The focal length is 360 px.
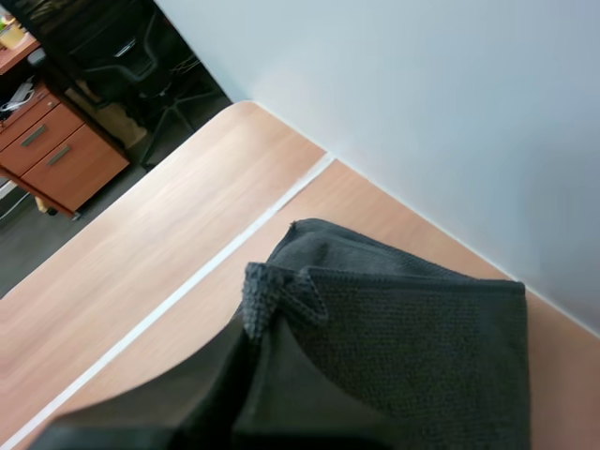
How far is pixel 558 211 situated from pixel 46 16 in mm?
1795

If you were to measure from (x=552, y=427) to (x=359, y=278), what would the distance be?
0.14 metres

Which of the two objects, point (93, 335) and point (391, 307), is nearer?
point (391, 307)

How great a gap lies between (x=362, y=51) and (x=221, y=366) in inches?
5.88

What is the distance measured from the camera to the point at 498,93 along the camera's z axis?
119mm

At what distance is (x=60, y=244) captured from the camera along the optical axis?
6.460ft

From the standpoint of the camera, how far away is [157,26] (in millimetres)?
1539

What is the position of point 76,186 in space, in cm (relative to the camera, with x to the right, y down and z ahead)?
(-121.6, -22.5, 192.1)

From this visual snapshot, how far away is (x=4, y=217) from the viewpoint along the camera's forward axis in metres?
2.44

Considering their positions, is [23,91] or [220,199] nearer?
[220,199]

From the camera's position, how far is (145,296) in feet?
1.18

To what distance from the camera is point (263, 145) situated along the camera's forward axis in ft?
1.36

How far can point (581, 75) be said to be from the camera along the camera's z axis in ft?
0.30

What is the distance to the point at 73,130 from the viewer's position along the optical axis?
1.78 m

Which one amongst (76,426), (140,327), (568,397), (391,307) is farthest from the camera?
(140,327)

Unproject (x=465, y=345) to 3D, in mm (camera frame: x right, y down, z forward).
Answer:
(71, 52, 158)

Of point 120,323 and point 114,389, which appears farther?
point 120,323

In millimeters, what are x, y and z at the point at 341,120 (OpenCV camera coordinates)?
(27, -77, 260)

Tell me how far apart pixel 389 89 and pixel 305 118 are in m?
0.17

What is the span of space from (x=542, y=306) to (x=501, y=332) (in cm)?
5.8

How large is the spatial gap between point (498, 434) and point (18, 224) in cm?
294.9

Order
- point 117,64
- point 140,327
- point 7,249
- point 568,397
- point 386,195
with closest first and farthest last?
point 568,397
point 386,195
point 140,327
point 117,64
point 7,249

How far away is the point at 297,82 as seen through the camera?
275 mm
